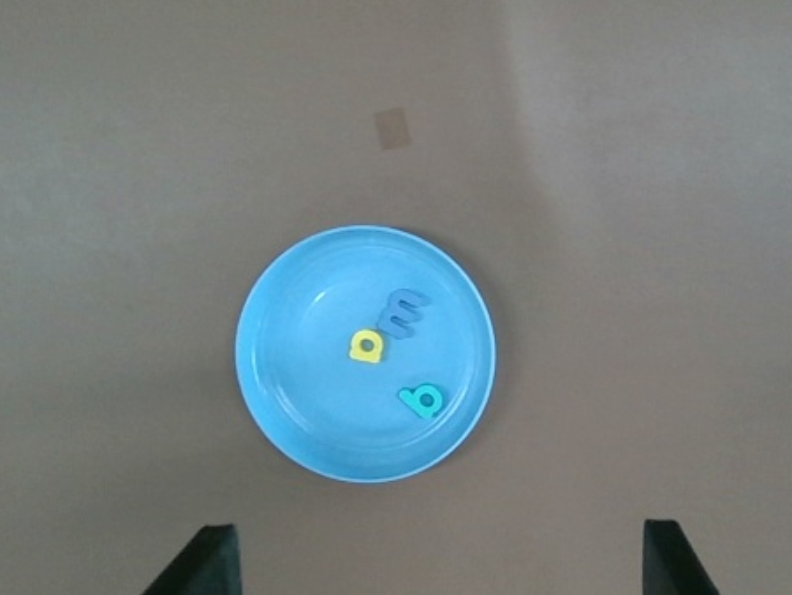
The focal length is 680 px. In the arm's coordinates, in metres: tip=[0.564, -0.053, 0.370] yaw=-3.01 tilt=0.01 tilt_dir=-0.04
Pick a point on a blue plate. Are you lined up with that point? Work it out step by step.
Blue plate: pixel (359, 419)
Going straight down, the gripper lands at: (479, 318)
Gap right in the image ≈ -0.097 m
Gap up in the image ≈ -0.081 m
Image right, in the arm's axes = (cos(yaw), sin(yaw)) = (cos(-3.01), sin(-3.01)) = (-0.991, -0.131)
Image up, in the arm's axes = (-sin(yaw), cos(yaw)) = (0.131, -0.991)
Move = gap right * image right + gap up * image up = -0.097 * (-0.991, -0.131) + (-0.081) * (0.131, -0.991) = (0.086, 0.093) m
Target = tip + move = (0.564, -0.053) + (0.086, 0.093) = (0.650, 0.040) m
Length of the move = sqrt(0.086^2 + 0.093^2) = 0.127 m
Lined up (within 0.02 m)? 0.127 >= 0.02, so no
